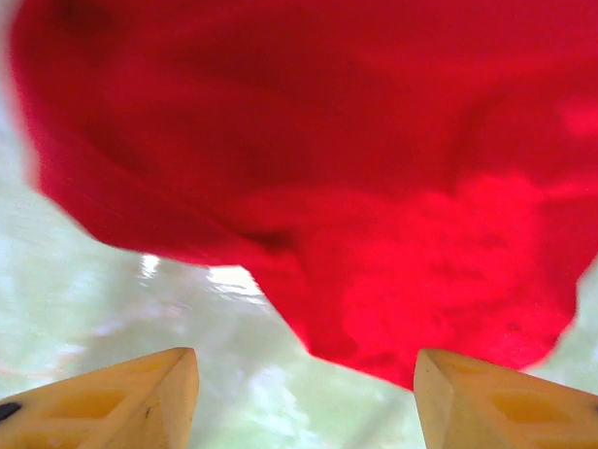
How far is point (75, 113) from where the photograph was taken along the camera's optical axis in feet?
0.468

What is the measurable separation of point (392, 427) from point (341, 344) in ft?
0.212

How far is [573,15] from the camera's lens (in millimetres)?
148

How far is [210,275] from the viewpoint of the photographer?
0.172m

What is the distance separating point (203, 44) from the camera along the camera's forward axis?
0.140m

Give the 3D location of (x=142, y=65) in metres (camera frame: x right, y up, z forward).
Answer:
(-0.058, 0.059, 0.142)

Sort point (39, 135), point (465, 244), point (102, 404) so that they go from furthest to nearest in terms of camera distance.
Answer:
1. point (465, 244)
2. point (39, 135)
3. point (102, 404)

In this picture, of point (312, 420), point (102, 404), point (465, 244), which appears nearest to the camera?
point (102, 404)

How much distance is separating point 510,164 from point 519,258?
1.87 inches

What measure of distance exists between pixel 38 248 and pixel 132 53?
0.298ft

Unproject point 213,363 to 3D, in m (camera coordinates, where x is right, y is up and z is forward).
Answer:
(-0.042, -0.068, 0.186)

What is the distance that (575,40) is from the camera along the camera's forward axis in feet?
0.496

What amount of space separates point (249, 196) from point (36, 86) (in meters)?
0.089

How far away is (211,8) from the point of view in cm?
13.6

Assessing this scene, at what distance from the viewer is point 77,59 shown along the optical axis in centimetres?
13.9

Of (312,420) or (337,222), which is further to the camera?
(312,420)

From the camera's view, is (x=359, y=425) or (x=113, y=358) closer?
(x=113, y=358)

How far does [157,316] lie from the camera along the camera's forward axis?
0.176m

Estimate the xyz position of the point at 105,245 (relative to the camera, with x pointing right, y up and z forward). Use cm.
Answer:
(-8.3, -0.9, 16.3)

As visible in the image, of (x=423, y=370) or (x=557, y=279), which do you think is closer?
(x=423, y=370)

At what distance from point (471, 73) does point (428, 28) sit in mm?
25

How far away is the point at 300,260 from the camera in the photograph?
173 millimetres

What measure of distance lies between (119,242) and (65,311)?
4.3 centimetres
